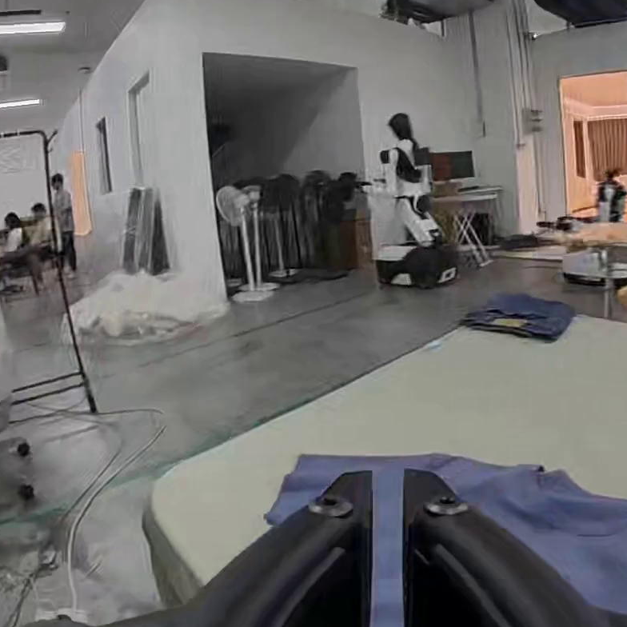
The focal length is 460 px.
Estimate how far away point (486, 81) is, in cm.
591.2
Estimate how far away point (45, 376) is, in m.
2.403
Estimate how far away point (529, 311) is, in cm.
115.6
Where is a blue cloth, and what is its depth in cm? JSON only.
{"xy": [509, 312], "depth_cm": 116.6}
